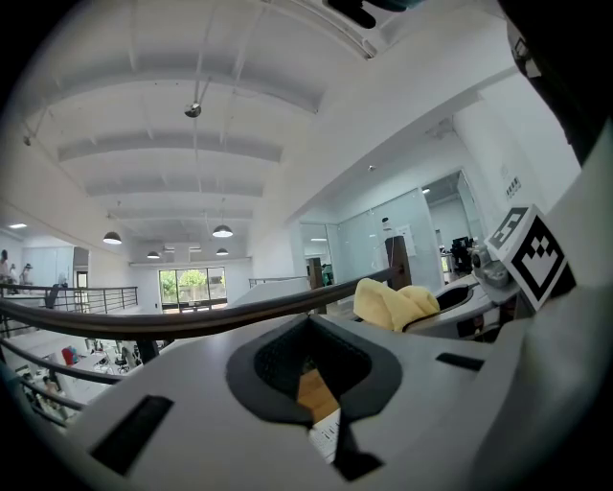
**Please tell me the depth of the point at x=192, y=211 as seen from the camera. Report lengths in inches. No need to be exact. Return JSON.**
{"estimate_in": 150}

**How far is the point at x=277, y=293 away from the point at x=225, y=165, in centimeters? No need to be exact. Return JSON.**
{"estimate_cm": 298}

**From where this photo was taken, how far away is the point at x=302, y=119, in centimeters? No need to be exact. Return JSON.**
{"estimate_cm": 210}

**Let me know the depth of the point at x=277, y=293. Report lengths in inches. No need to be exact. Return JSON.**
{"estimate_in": 76}

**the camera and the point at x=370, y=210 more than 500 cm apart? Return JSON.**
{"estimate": false}

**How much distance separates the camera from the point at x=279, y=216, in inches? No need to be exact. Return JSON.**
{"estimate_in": 123}

